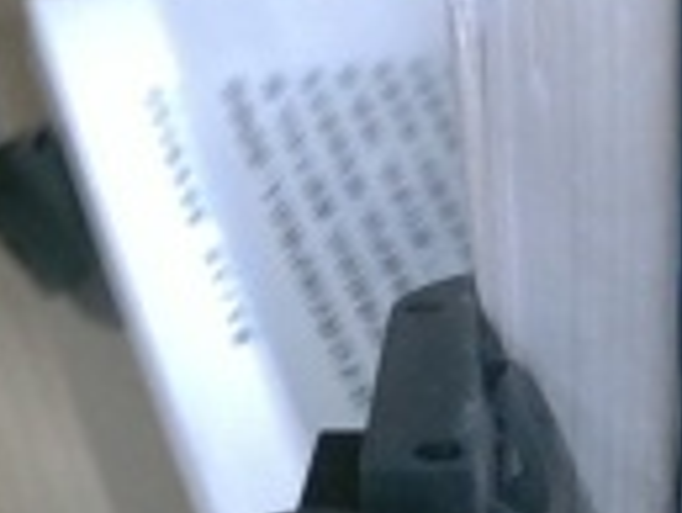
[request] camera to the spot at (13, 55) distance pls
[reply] The camera is 23.9 centimetres from the spot at (13, 55).
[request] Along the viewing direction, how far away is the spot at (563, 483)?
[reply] It's about 9.2 centimetres away.
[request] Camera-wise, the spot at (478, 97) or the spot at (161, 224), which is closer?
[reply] The spot at (478, 97) is the nearer one.
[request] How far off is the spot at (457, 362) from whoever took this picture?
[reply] Roughly 8.9 centimetres from the viewpoint.
